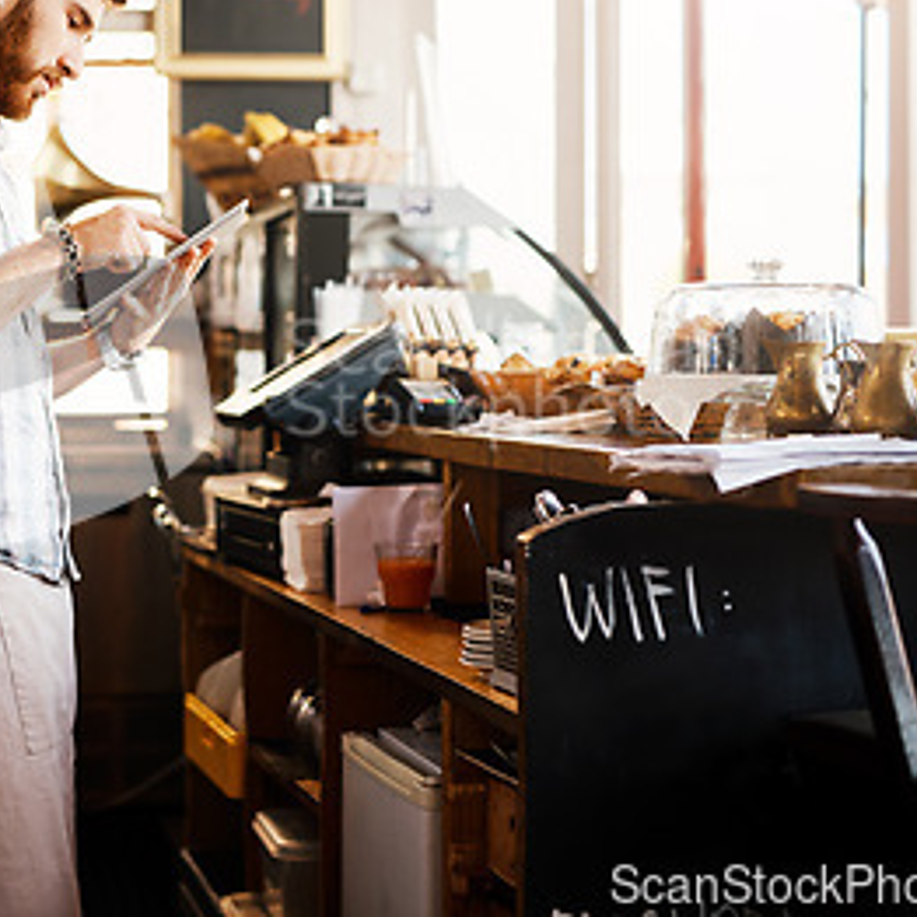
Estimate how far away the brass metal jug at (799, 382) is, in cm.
205.3
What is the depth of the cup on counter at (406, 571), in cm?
275.6
